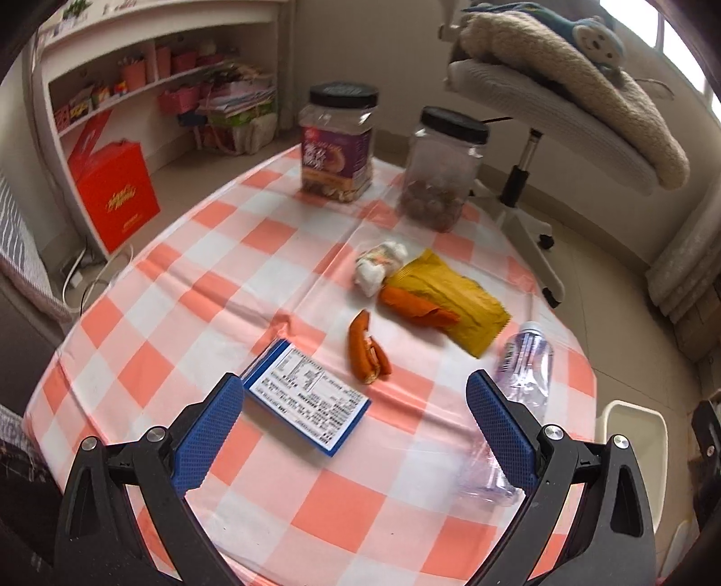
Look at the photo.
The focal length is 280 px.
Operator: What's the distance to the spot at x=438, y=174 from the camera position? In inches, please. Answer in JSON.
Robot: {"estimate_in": 12.6}
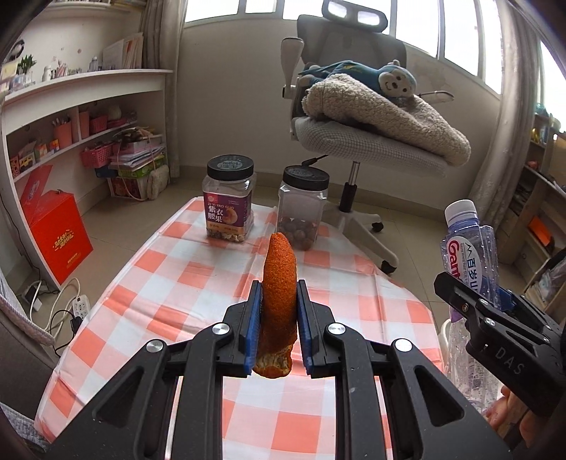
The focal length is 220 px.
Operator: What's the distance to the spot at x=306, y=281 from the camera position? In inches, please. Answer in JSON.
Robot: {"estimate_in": 15.6}
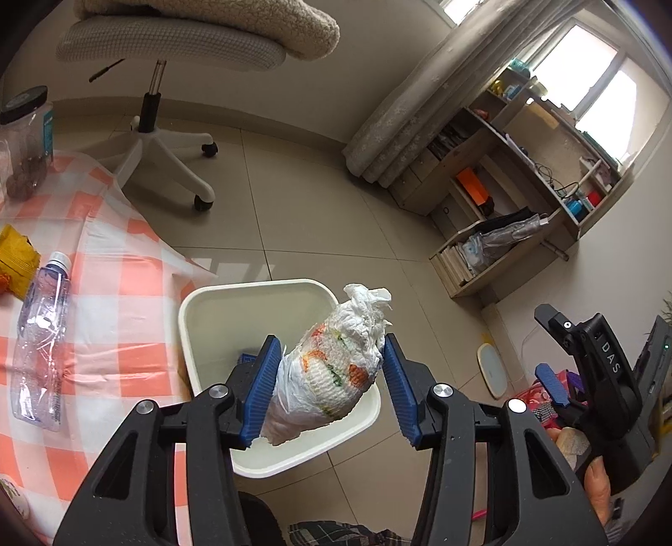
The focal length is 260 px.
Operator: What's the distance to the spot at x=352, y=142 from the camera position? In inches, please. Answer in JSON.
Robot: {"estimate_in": 48.3}
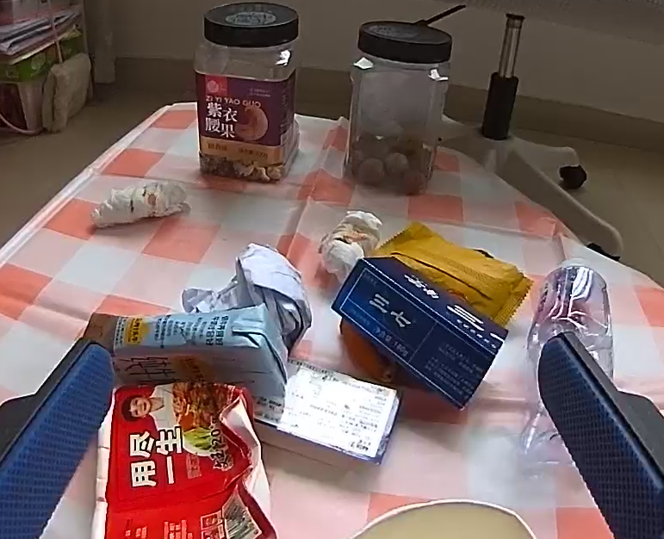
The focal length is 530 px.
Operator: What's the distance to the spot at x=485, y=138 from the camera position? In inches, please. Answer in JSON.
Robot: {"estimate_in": 35.2}
